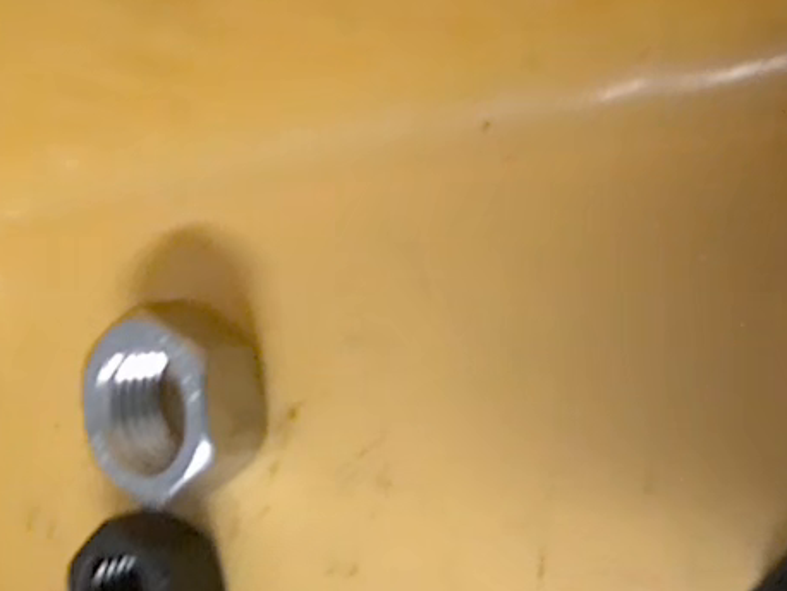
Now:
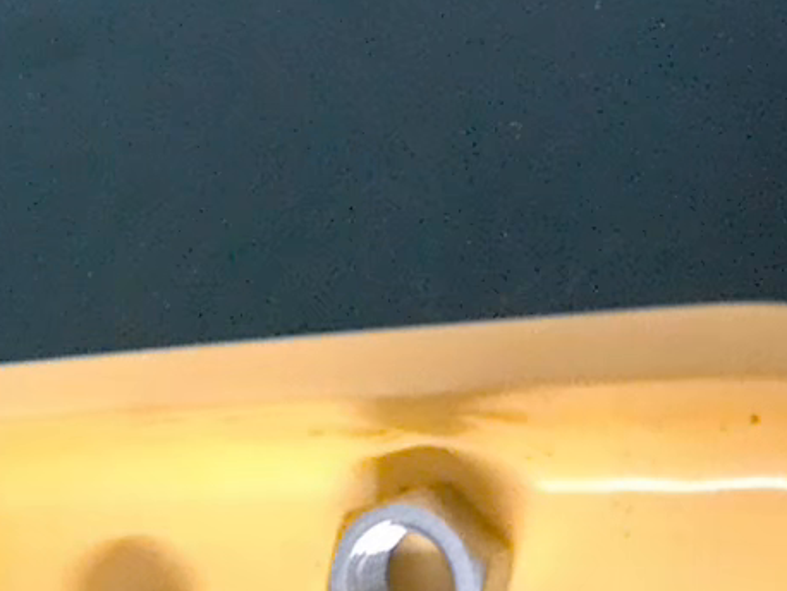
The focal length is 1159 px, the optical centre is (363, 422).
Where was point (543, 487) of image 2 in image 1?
[663, 104]
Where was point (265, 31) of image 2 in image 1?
out of view
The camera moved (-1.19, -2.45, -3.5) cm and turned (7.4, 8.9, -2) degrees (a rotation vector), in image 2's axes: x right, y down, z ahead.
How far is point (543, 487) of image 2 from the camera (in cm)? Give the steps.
Match in image 1: (663, 104)
Lens distortion: small, but non-square pixels can throw off triangulation
Estimated depth ≈ 16.6 cm
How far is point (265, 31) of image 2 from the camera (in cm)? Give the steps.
Match in image 1: out of view, so can't triangulate
Estimated depth ≈ 19.4 cm
